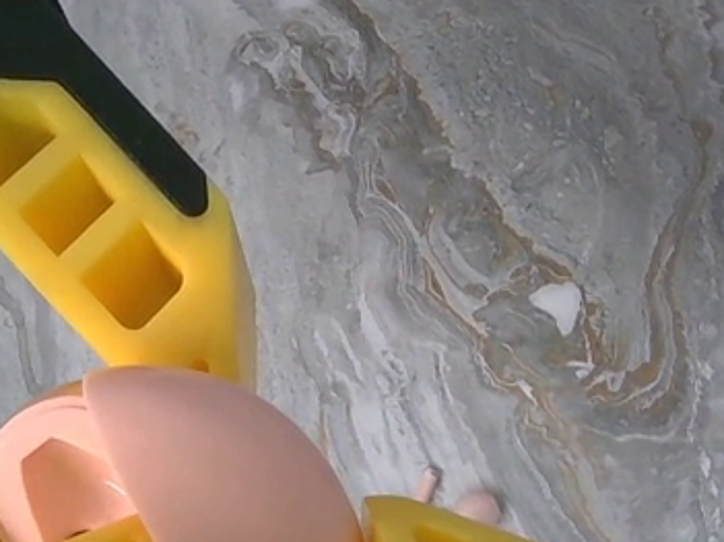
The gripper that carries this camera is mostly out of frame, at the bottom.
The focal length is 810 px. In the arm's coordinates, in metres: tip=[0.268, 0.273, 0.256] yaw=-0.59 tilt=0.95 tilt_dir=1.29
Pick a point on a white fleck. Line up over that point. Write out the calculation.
White fleck: pixel (555, 301)
Spot straight below the gripper: (274, 539)
Error right in the image ≈ 0.024 m
Error up in the image ≈ 0.105 m
Image right, in the arm's axes = (cos(yaw), sin(yaw)) = (cos(-0.59), sin(-0.59)) = (0.831, -0.556)
Image up, in the arm's axes = (-sin(yaw), cos(yaw)) = (0.556, 0.831)
Move = error right × image right + error up × image up = 0.024 × (0.831, -0.556) + 0.105 × (0.556, 0.831) = (0.078, 0.074) m
Goal = tip + move = (0.268, 0.273) + (0.078, 0.074) = (0.346, 0.347) m
Length of the move = √(0.078² + 0.074²) = 0.108 m
Lined up to begin with (within 0.02 m)? 0.108 ≥ 0.02, so no
